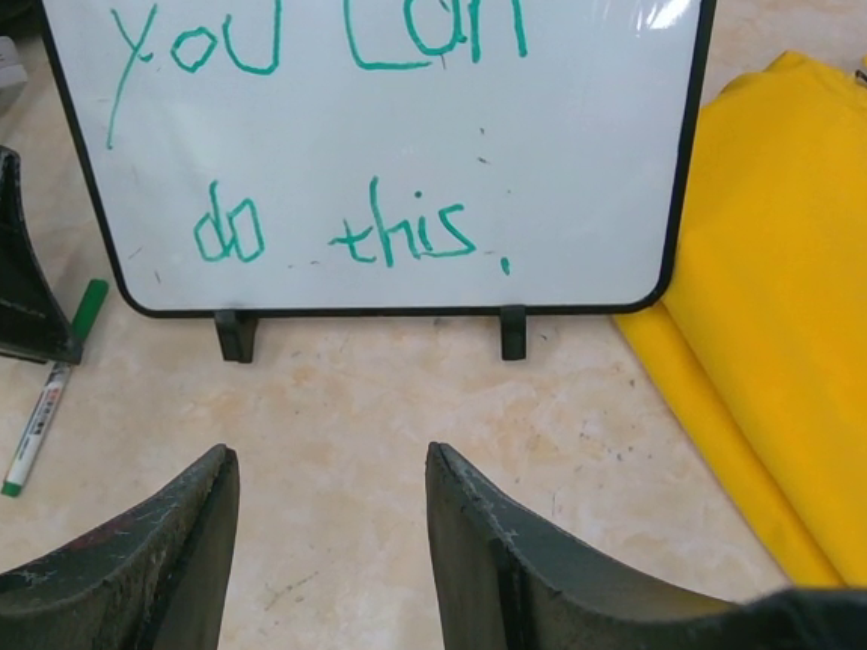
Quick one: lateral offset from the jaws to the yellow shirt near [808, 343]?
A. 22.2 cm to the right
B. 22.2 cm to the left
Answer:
A
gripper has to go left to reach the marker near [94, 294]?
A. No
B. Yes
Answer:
B
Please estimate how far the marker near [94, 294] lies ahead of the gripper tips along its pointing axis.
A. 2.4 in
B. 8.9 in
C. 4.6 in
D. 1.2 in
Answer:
B
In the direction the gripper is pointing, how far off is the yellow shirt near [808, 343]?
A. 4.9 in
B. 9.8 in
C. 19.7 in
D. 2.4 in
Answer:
A
